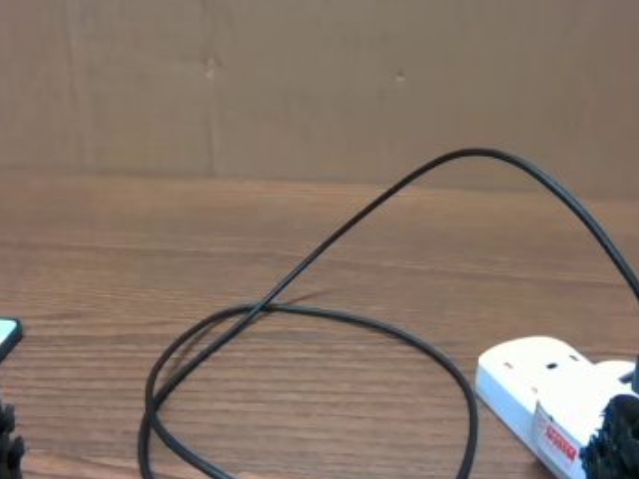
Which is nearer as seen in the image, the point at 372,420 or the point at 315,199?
the point at 372,420

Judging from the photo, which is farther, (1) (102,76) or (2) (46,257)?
(1) (102,76)

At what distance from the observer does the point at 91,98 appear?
2.045ft

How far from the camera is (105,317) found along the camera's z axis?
1.390 feet

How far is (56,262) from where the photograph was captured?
48.8cm

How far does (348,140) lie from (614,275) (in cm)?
27.9

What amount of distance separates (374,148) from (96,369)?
0.358m

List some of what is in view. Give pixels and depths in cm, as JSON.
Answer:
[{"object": "white adapter", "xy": [560, 402], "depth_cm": 28.9}]

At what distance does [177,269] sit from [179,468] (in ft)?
0.646

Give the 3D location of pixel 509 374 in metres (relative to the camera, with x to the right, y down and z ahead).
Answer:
(0.106, 0.075, 0.339)

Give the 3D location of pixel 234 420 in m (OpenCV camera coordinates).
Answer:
(-0.048, 0.102, 0.343)

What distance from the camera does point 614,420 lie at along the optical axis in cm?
9.3

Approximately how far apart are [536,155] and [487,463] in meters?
0.374

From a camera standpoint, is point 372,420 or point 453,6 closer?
point 372,420

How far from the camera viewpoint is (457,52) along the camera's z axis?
56.6cm

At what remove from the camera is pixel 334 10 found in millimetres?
559

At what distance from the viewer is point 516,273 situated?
0.482 meters

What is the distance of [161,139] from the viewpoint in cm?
63.7
